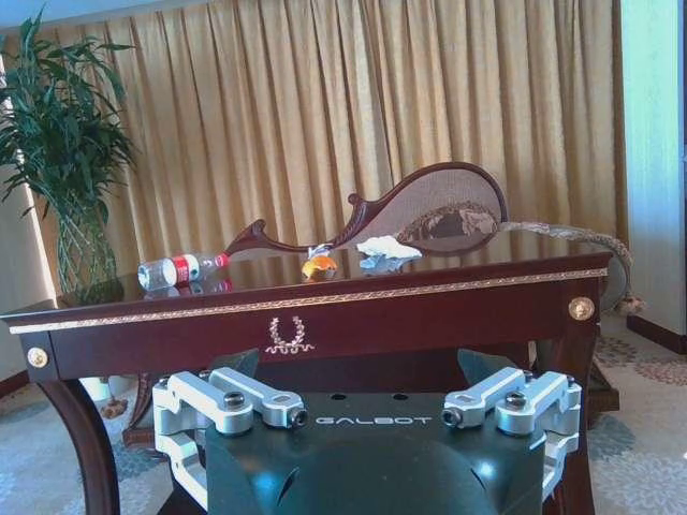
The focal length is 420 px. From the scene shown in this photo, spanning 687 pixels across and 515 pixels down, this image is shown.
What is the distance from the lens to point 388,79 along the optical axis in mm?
2774

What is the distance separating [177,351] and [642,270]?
2.462m

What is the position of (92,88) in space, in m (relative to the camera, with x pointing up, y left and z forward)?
(1.019, 1.460, 2.474)

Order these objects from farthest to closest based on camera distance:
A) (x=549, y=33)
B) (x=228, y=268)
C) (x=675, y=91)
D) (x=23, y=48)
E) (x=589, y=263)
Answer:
(x=549, y=33) > (x=23, y=48) > (x=675, y=91) > (x=228, y=268) > (x=589, y=263)

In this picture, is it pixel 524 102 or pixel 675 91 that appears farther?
pixel 524 102

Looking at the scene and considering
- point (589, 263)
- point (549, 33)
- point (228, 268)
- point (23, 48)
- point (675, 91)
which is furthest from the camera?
point (549, 33)

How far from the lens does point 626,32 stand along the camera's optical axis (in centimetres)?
219.2

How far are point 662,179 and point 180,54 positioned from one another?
2960mm

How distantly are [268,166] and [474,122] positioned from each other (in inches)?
56.22

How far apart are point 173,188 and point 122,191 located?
37.8 cm

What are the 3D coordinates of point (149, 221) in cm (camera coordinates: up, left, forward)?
(27.6, 136.8, 303.6)

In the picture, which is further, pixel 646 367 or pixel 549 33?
pixel 549 33

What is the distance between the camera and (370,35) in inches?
107.42

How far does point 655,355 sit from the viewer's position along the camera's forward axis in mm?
2055

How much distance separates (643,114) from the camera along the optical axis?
213.0cm

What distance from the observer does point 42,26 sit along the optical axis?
2801 mm

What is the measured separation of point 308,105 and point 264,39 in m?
0.532

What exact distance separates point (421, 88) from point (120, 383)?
2.447 metres

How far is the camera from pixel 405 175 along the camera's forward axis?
9.341ft

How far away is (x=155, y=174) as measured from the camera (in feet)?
9.764

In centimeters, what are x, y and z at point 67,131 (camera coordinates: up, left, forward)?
(68.6, 145.0, 222.3)

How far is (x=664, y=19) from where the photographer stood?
1.914 metres

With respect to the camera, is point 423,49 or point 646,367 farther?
point 423,49
